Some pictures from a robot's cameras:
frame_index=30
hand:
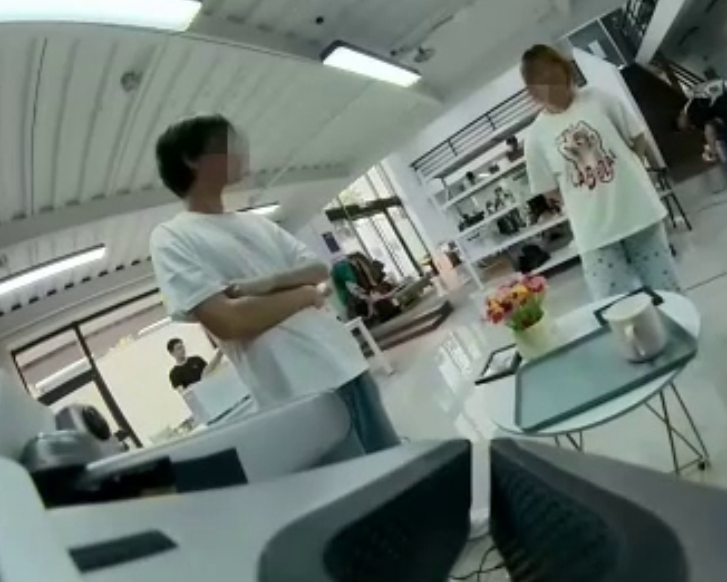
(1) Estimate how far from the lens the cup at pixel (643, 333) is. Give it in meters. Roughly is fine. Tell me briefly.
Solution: 0.4 m or so.
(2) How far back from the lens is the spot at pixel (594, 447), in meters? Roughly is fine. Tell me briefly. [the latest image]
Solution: Roughly 1.0 m.
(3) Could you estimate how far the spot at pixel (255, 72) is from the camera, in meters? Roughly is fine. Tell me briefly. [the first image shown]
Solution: 2.4 m from the camera.
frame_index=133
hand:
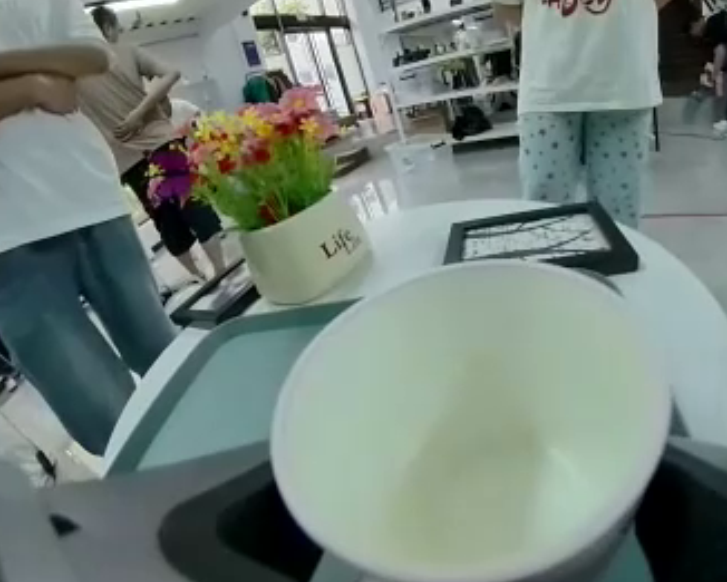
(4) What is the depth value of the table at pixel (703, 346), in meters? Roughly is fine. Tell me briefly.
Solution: Roughly 0.1 m from the viewpoint.
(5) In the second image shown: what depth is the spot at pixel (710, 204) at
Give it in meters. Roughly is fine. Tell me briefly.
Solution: Close to 1.1 m.
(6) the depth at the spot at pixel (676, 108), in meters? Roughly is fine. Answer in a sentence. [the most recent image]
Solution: That's 2.2 m.
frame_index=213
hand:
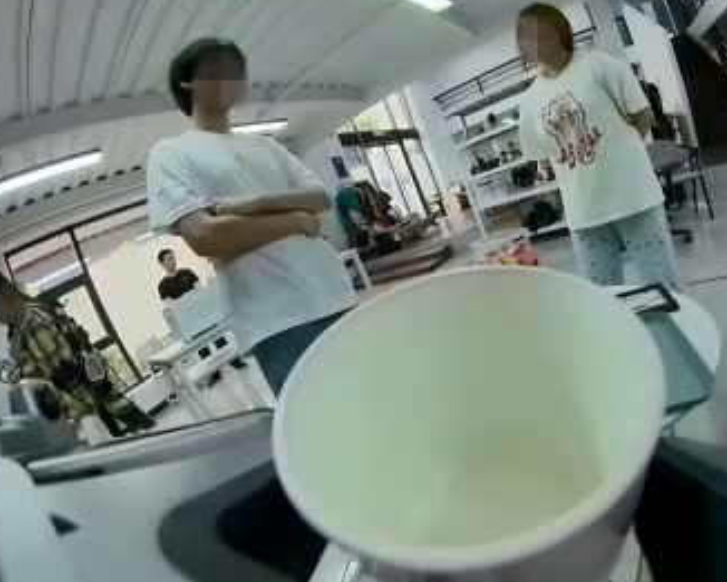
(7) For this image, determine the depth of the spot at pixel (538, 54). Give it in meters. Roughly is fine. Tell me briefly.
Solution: Somewhere near 0.9 m.
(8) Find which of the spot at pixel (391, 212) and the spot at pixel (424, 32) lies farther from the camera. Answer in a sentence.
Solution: The spot at pixel (391, 212) is the more distant one.
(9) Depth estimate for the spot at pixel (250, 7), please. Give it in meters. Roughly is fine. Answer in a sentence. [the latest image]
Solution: The depth is 2.2 m.
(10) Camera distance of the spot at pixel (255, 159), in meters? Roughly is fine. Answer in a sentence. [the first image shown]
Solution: Its depth is about 3.8 m.
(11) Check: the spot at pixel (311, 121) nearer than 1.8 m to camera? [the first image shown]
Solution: No
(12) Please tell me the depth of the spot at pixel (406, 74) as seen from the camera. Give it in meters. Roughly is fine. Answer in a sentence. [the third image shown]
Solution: That's 4.1 m.
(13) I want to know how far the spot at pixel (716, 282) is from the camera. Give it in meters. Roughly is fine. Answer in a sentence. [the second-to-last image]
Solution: That's 0.8 m.
